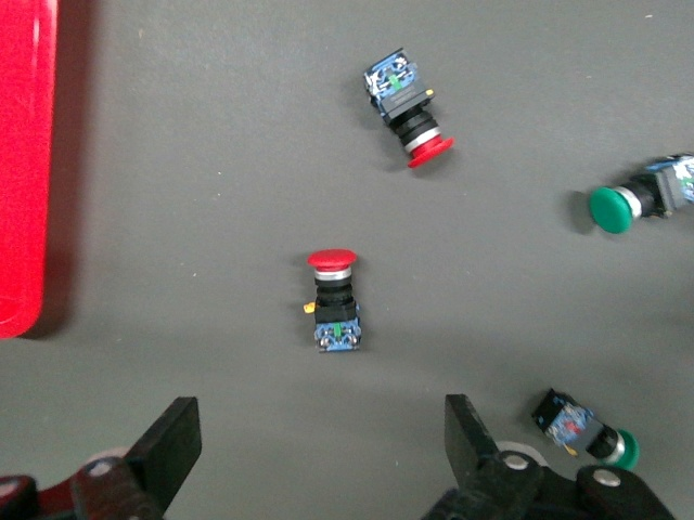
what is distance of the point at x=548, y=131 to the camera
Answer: ~12.9 inches.
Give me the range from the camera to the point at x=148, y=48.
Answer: ~12.3 inches.
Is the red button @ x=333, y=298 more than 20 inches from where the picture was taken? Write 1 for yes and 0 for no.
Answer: 0
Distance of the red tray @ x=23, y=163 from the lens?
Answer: ~12.8 inches.
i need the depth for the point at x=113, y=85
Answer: ~12.5 inches.
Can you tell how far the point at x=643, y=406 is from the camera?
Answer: ~14.7 inches.
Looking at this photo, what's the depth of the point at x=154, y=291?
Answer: ~13.7 inches.
